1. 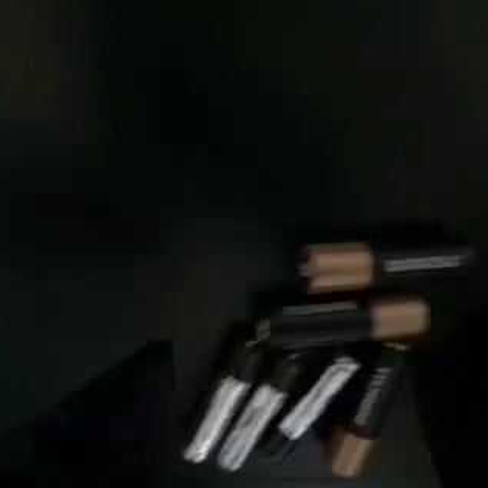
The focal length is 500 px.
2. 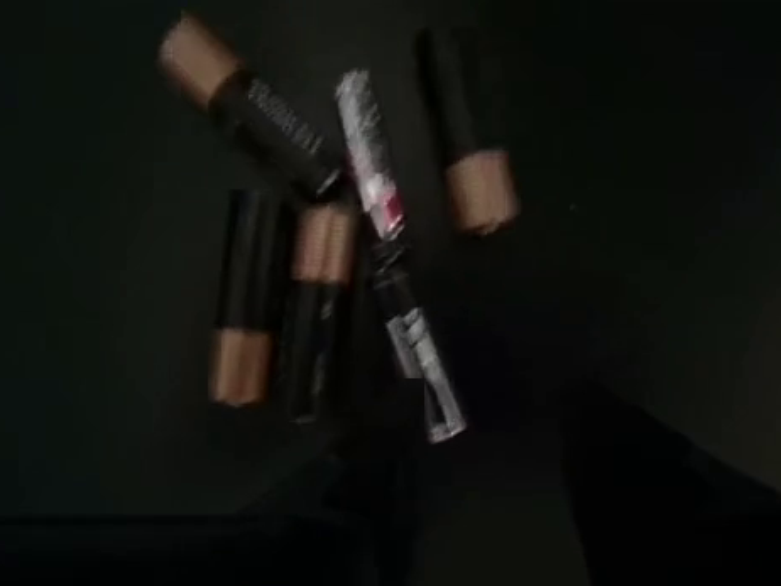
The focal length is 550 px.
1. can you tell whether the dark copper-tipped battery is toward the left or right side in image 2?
left
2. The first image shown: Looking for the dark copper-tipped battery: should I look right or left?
right
